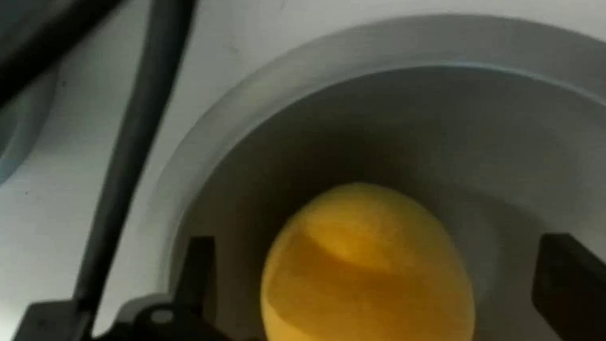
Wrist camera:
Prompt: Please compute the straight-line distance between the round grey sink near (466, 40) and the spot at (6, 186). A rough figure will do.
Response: 14 centimetres.

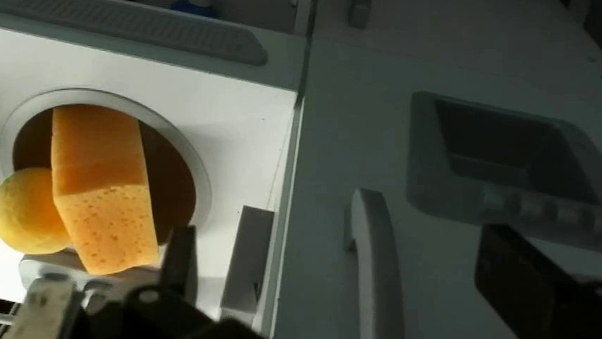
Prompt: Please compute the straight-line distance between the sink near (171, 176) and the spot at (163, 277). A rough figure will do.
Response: 26 centimetres.

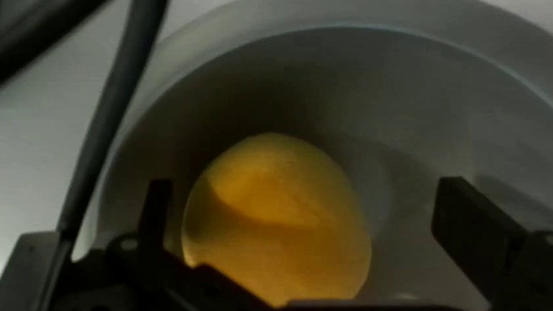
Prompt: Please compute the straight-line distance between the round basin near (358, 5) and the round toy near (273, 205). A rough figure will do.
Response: 6 centimetres.

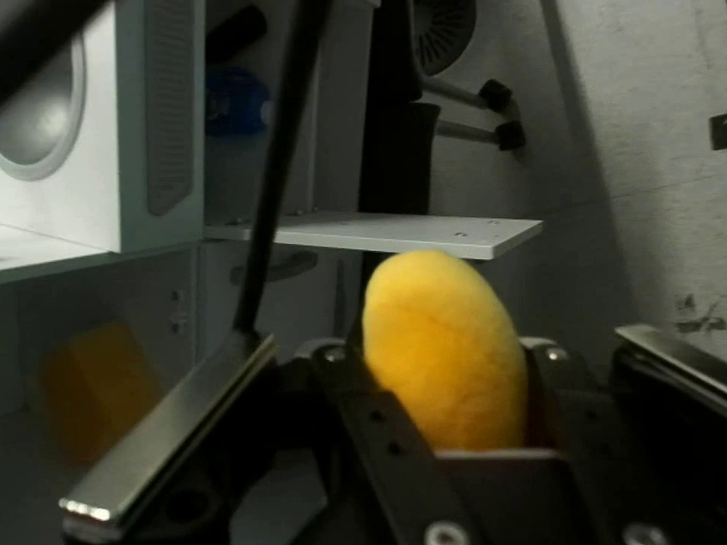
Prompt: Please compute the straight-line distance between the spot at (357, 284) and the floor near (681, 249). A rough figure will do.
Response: 69 centimetres.

